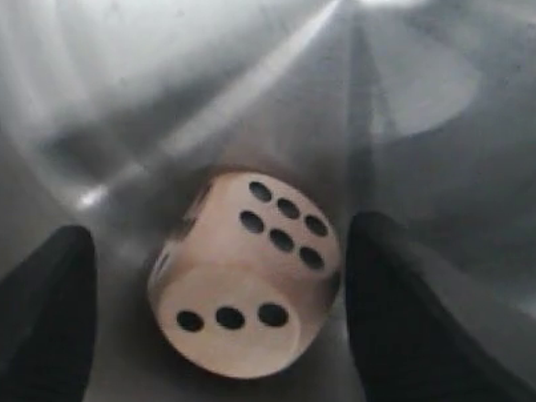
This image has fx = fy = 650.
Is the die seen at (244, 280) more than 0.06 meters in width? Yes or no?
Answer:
No.
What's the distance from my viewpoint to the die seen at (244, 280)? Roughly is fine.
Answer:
Approximately 11 centimeters.
